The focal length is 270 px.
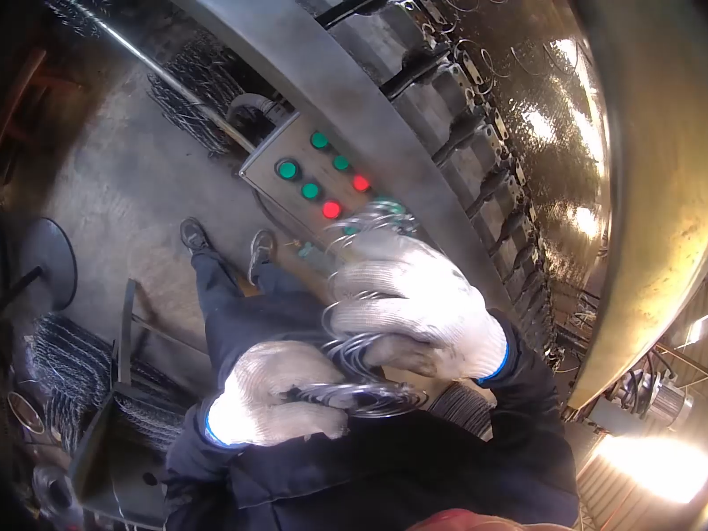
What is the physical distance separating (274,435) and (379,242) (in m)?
0.169

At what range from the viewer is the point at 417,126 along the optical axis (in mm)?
215

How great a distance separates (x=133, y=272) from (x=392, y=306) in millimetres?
1195

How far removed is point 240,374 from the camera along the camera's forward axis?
0.172 metres

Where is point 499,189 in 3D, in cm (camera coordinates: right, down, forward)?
(18.0, -9.5, 29.3)

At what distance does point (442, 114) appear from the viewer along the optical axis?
0.726 ft

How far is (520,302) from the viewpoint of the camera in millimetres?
442

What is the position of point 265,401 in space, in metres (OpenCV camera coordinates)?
(-0.066, 0.099, 0.174)

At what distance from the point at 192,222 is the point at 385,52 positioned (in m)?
1.035

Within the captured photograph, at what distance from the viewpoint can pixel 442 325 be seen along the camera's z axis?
17.2 cm

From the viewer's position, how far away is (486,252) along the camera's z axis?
0.328 meters

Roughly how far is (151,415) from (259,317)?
554 millimetres

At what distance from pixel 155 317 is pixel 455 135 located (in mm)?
1346

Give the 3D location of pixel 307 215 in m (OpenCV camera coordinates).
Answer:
(-0.068, -0.074, 0.395)

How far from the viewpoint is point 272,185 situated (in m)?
0.362

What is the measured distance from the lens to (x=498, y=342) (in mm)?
210

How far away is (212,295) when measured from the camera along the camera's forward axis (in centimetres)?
71.4
